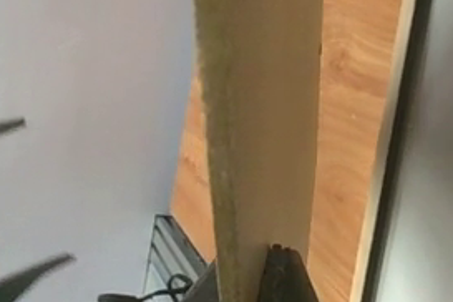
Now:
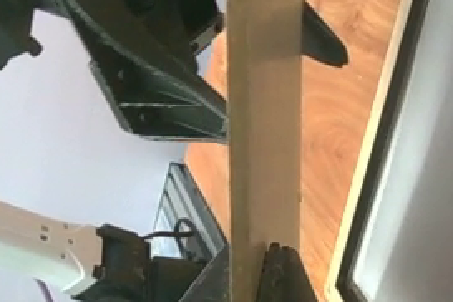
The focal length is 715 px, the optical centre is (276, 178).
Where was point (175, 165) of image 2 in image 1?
[160, 217]
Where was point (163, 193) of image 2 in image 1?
[151, 247]
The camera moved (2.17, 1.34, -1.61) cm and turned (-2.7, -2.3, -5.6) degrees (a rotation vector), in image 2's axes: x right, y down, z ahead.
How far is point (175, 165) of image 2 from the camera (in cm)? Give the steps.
Match in image 1: (160, 217)
Lens distortion: small
Without the rotation = (160, 217) rotated by (2.7, 2.3, 5.6) degrees = (188, 173)
Shift in x = 188 − 175 = 13 px
Pixels from centre = 188 − 276 = -88 px
Depth = (focal length × move right − pixels from centre × move ahead) ÷ shift = (715 × 2.17 − (-88) × (-1.61)) ÷ 13 = (1551.55 − 141.68) ÷ 13 = 1409.87 ÷ 13 = 108.5 cm
